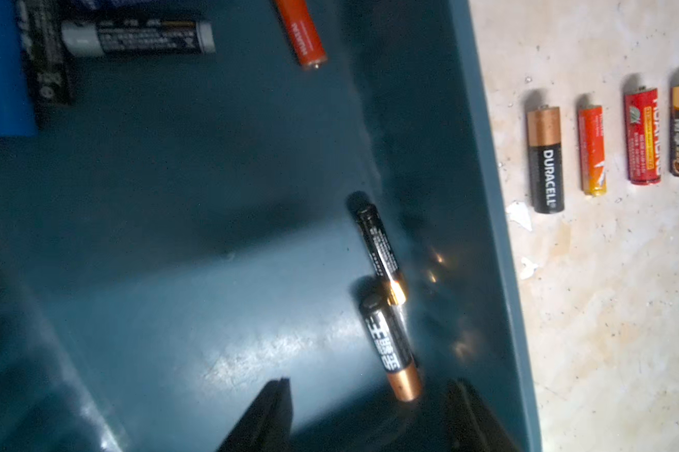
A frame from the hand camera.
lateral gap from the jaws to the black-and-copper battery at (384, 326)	right: 3 mm
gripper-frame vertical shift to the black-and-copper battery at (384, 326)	down: 27 mm
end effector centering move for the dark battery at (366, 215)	left: 4 mm, up: 17 mm
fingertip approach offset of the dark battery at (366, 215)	65 mm
